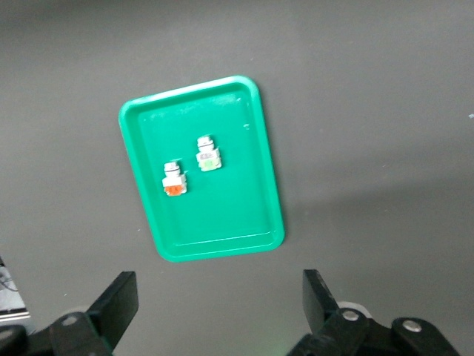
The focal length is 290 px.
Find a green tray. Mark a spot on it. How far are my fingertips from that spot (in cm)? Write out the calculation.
Where the fingertips would meet: pixel (221, 289), depth ≈ 16.4 cm
Green tray: pixel (227, 215), depth ≈ 58.4 cm
Ahead = object depth - fingertip depth = 58.4 - 16.4 = 42.0 cm
Right of the fingertips ≈ -1.3 cm
Down from the fingertips ≈ 0.7 cm
Distance = sqrt(ahead^2 + right^2 + down^2) = sqrt(42.0^2 + (-1.3)^2 + 0.7^2) = 42.0 cm
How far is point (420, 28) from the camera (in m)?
0.458
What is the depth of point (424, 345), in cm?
8.9
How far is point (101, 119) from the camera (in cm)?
56.4
